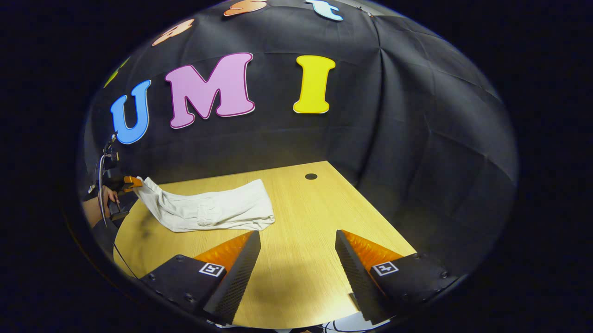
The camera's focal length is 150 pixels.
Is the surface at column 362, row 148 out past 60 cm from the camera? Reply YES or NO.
YES
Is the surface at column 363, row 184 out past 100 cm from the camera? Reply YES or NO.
NO
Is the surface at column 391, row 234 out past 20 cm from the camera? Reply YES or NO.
YES
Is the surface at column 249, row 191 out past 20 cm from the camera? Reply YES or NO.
YES
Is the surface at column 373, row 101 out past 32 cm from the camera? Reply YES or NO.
YES
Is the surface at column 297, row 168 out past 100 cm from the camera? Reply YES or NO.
NO
